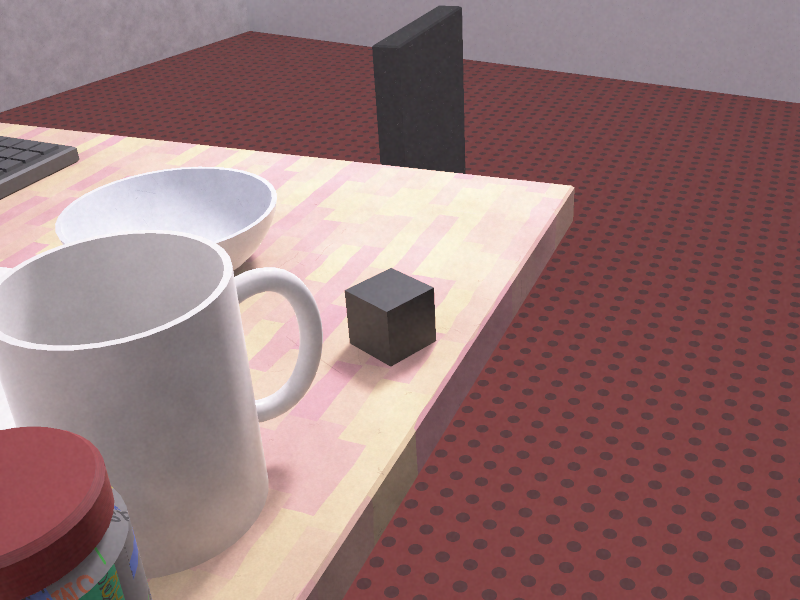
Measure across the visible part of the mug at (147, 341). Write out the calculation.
Physical span: about 12.5 cm
Edges: (64, 244), (267, 480)
Span in the image = sqrt((267 - 64)^2 + (480 - 244)^2) = 311 px
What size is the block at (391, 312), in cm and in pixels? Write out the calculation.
Physical span: about 5.1 cm
Edges: (387, 269), (396, 363)
Span in the image = sqrt((396 - 387)^2 + (363 - 269)^2) = 94 px
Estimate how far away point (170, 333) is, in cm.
29.7
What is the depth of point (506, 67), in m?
3.848
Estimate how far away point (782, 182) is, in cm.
264.8
